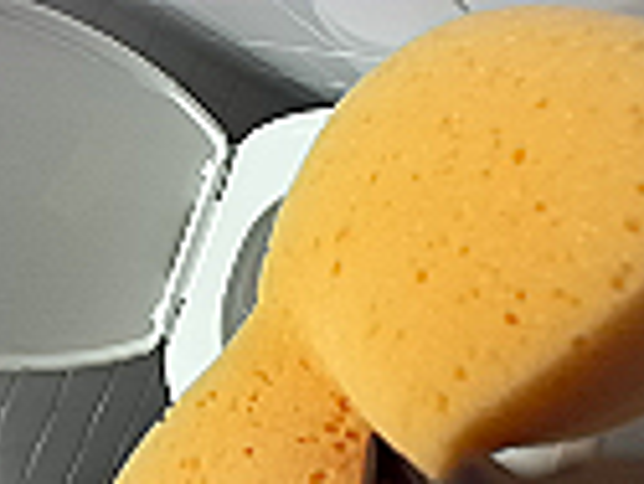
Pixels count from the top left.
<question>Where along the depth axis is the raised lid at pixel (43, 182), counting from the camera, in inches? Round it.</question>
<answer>19 in.</answer>
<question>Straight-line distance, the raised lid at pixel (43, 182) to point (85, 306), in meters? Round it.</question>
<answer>Estimated: 0.14 m.</answer>
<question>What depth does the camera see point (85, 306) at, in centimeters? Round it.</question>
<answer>Roughly 52 cm from the viewpoint.</answer>
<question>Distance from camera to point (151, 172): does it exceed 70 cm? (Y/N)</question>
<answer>N</answer>
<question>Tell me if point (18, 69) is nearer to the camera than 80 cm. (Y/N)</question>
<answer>Y</answer>
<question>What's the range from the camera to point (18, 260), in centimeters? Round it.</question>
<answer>It's 48 cm away.</answer>
